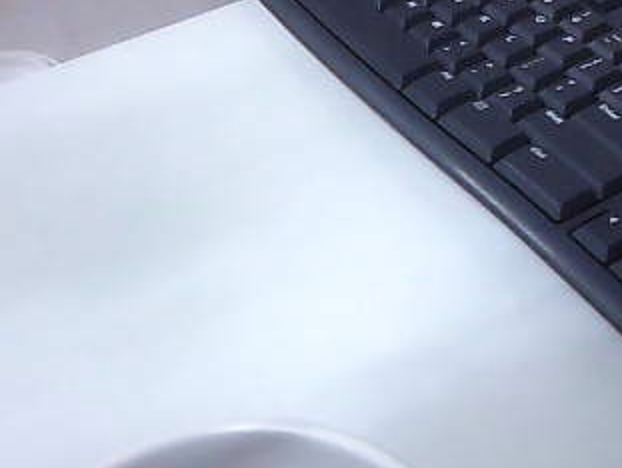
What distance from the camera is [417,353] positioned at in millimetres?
311

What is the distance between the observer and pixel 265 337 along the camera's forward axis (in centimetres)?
32.3

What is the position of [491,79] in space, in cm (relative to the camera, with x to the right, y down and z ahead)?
(7.3, -6.3, 36.6)

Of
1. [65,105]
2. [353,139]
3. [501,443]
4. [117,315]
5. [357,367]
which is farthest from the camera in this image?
[65,105]

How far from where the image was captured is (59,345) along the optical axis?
0.331 m

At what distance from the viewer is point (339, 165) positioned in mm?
378

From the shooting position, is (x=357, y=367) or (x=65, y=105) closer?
(x=357, y=367)

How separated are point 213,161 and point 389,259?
9.3 cm

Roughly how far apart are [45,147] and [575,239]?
9.02 inches

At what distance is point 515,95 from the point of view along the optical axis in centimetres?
35.7

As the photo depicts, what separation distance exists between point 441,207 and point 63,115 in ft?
0.577

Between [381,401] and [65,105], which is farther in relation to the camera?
[65,105]

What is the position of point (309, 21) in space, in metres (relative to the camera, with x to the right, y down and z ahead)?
(-0.001, -0.097, 0.419)

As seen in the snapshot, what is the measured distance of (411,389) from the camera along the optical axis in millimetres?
301

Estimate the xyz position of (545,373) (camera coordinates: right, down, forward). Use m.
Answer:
(0.078, 0.047, 0.299)

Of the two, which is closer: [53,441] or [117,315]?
[53,441]

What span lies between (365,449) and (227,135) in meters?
0.264

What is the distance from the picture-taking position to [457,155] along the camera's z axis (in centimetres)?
34.5

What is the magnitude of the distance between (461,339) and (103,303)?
0.429ft

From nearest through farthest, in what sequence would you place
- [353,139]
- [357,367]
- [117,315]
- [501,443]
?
[501,443] < [357,367] < [117,315] < [353,139]

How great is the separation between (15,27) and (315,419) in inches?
14.04

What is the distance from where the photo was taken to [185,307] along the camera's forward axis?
336 millimetres

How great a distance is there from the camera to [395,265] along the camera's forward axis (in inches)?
13.32
